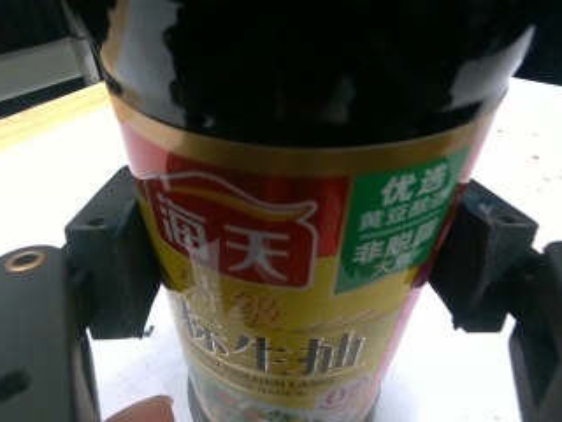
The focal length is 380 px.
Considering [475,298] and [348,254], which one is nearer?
[348,254]

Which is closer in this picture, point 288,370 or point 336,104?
point 336,104

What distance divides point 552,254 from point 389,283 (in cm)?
3.3

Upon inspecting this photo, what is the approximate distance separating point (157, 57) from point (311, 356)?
6.3cm

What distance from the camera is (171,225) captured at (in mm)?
66

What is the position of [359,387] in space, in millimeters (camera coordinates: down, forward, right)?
(43, 94, 19)

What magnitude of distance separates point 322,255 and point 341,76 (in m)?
0.028

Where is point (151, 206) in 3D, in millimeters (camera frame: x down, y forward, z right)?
(-1, 68, -23)

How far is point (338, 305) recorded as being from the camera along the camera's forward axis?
0.229 feet

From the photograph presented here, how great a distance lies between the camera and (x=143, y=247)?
84 mm

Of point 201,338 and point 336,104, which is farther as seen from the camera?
point 201,338

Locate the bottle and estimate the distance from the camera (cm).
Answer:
(306,80), 4.5 cm

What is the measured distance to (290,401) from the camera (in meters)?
0.090

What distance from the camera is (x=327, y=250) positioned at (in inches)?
2.39

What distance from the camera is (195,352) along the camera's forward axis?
90 mm

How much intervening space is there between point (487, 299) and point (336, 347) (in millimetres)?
35

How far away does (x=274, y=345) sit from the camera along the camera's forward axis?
7.7cm

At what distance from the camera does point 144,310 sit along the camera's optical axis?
8.7cm
